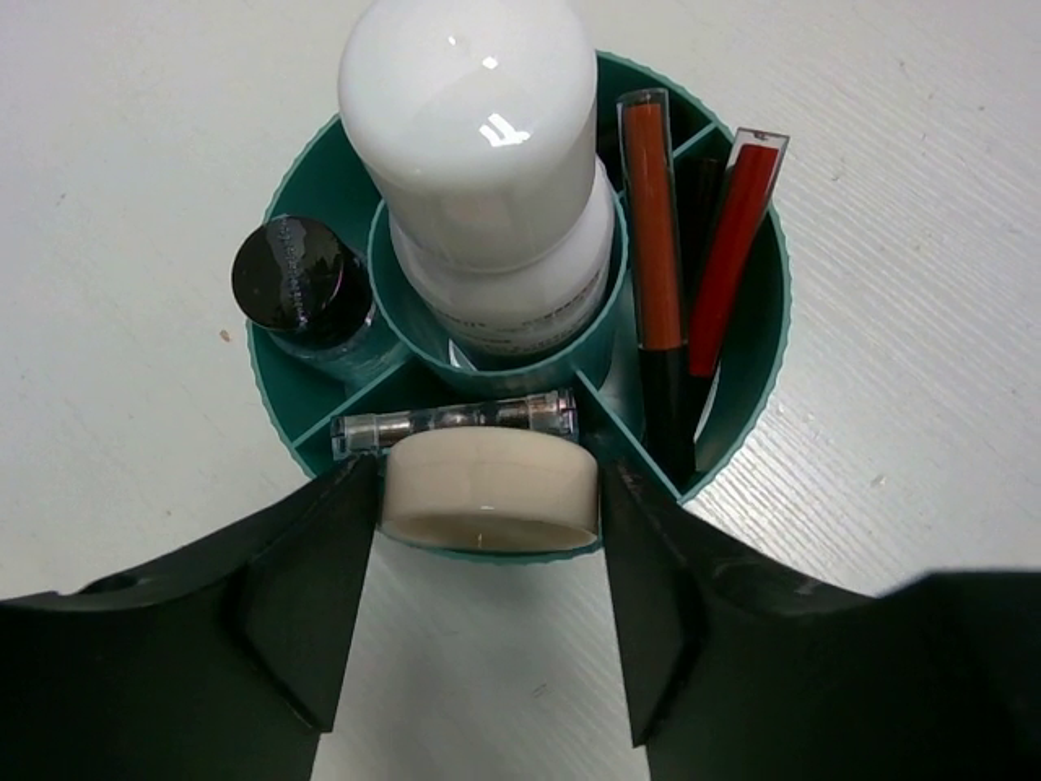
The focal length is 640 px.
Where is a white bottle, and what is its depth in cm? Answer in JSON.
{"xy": [467, 96], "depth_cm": 8.0}
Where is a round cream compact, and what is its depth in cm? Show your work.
Location: (475, 488)
Edges: (385, 482), (598, 497)
Apparent span = √((598 - 385)² + (497 - 482)²) = 214 px
Real span ≈ 4.7 cm
Depth = focal length × real span / apparent span = 640 × 4.7 / 214 = 14.1 cm
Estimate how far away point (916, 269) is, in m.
0.255
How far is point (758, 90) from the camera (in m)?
0.276
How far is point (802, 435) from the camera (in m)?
0.248
